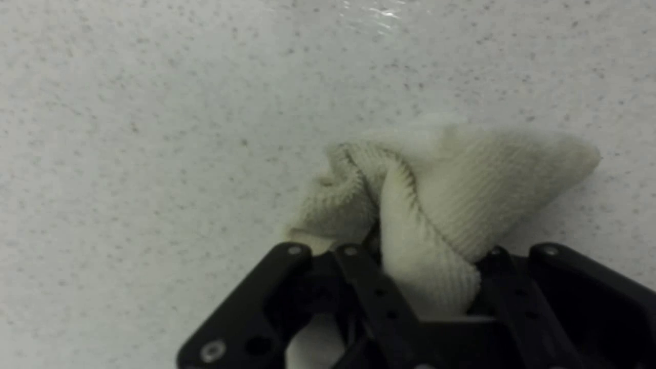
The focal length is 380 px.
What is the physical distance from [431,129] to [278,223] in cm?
7.9

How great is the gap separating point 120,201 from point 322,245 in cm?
9.6

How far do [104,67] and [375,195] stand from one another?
0.425 feet

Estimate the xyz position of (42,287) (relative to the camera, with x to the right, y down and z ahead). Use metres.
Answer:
(-0.138, 0.049, 0.181)

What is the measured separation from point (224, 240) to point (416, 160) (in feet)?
0.312

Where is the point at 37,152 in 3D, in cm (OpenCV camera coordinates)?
(-13.3, -1.5, 17.1)

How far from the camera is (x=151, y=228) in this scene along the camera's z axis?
17.5 cm

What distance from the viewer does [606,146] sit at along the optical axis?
0.164 meters

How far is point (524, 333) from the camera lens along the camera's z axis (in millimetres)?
81

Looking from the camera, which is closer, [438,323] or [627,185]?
[438,323]

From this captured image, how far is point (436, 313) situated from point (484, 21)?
0.395ft

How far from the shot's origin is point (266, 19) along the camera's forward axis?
0.159 metres

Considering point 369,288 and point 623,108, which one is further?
point 623,108

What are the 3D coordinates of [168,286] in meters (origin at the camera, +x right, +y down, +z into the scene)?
(-0.076, 0.048, 0.179)

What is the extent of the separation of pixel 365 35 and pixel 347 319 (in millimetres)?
114

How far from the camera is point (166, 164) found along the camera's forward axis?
0.170 meters

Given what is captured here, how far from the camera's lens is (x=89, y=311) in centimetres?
18.2

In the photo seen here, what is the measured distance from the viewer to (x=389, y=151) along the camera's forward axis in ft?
0.477

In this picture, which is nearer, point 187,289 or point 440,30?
point 440,30

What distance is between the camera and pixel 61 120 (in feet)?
0.552

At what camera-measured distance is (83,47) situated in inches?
6.43
